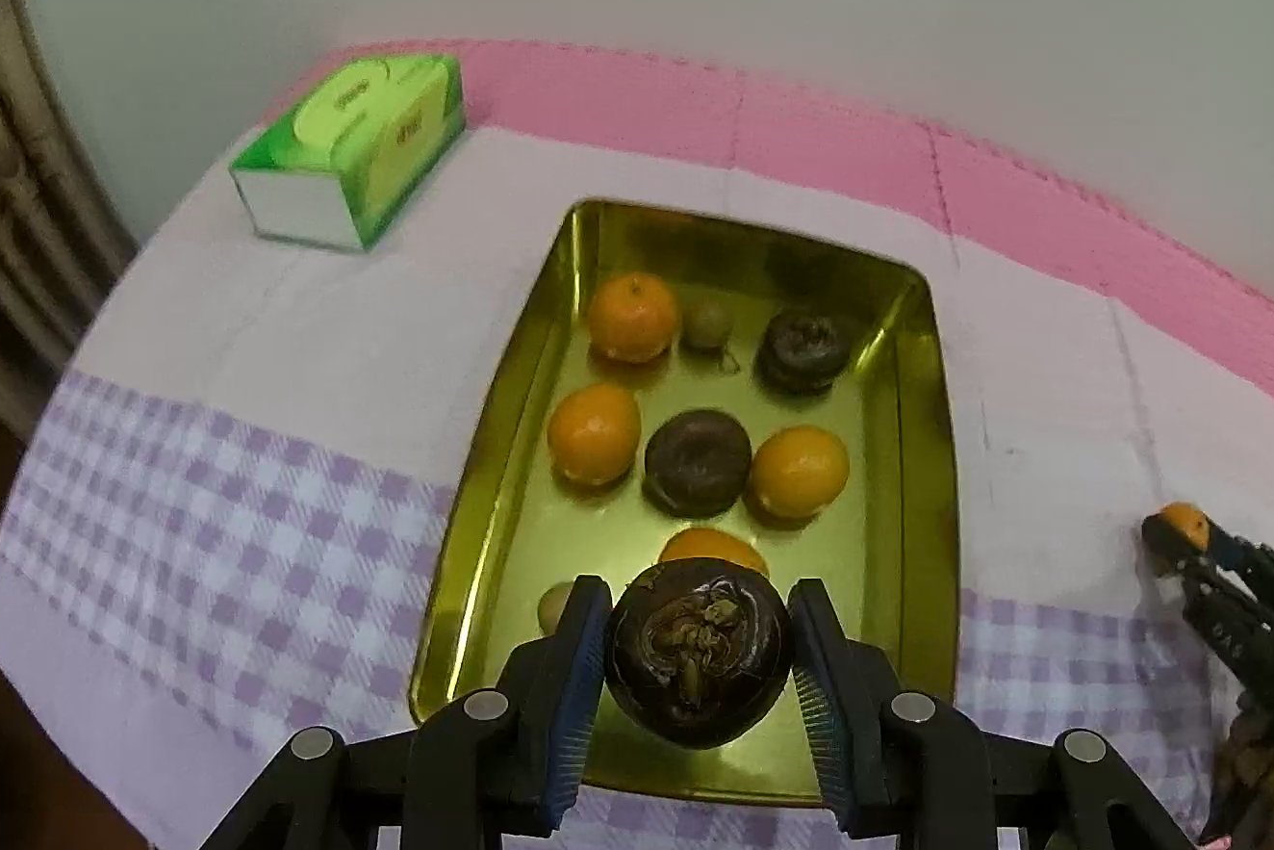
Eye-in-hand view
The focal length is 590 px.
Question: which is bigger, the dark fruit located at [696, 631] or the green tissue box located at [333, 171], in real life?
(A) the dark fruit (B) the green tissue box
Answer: (B) the green tissue box

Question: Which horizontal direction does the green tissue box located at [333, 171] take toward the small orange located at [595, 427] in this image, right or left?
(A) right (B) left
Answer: (A) right

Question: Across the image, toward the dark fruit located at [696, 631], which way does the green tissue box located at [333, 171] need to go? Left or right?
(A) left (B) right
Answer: (B) right

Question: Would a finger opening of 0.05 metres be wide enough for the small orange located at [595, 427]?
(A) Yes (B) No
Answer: (A) Yes

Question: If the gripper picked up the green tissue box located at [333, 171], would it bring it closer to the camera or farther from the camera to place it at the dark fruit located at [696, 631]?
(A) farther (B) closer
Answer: (B) closer

